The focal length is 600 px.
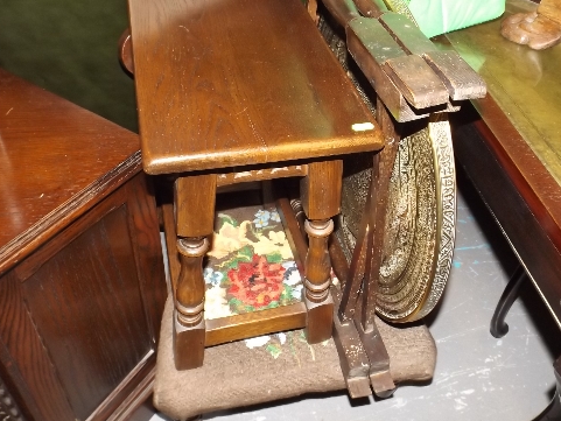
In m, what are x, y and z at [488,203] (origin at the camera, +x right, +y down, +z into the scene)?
(0.33, -0.01, 0.94)

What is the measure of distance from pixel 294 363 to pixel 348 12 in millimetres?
696

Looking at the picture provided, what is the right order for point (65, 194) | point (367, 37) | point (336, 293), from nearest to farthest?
point (367, 37)
point (65, 194)
point (336, 293)

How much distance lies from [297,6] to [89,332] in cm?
73

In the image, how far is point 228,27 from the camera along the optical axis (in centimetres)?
102

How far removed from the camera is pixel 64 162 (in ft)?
3.44

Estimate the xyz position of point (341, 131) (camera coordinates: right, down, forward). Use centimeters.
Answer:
(8, -11, 81)

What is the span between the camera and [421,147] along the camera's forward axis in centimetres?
86

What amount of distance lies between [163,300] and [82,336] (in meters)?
0.24

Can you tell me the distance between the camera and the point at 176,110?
83 cm

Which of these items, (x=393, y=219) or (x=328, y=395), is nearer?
(x=393, y=219)

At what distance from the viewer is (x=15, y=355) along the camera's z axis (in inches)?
39.3

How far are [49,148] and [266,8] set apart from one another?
464 mm

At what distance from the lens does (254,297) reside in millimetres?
1273

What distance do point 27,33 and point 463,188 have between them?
1.40m

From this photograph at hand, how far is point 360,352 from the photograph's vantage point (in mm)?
1140

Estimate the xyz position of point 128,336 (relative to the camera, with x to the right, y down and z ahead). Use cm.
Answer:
(-32, 27, 130)

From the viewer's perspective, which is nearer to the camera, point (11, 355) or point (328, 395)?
point (11, 355)

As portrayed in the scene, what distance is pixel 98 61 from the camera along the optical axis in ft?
4.84

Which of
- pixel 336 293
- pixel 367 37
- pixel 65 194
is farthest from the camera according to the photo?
pixel 336 293

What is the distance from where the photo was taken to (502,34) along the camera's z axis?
116 cm

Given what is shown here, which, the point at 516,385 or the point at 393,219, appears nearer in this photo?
the point at 393,219

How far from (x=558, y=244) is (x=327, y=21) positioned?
2.21 feet
